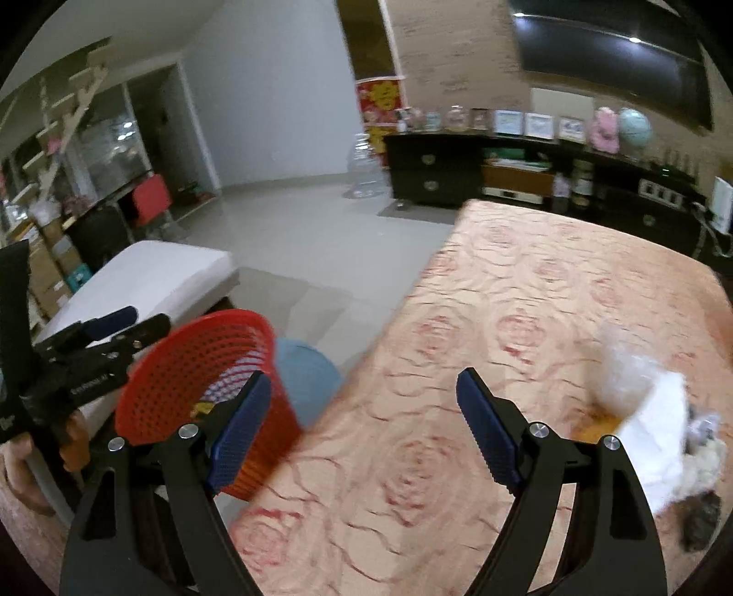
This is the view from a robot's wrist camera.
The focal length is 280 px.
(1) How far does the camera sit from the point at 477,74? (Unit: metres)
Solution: It's about 1.12 m away.
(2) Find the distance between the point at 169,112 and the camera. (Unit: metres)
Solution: About 2.63 m.
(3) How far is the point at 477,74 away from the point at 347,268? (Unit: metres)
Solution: Estimated: 1.36 m.
